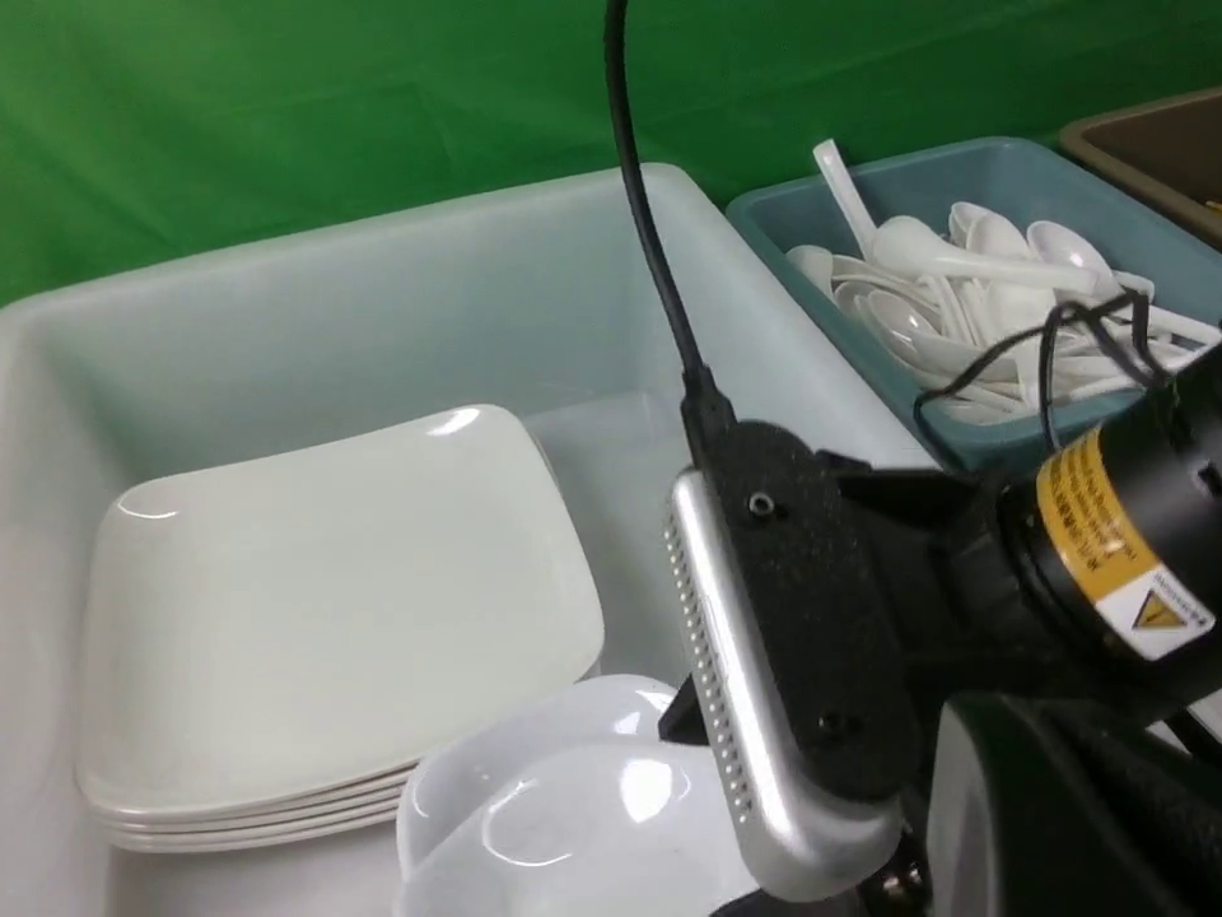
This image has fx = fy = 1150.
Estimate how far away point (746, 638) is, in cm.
20.3
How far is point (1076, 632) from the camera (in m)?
0.220
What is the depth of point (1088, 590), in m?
0.217
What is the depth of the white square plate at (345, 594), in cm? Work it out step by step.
Real span ≈ 24.0 cm
Opposite edges: (83, 672), (583, 555)
Span in pixels = √((583 - 83)² + (672 - 555)²) = 514 px
Depth = focal length × real span / span in pixels = 1150 × 24.0 / 514 = 53.7 cm
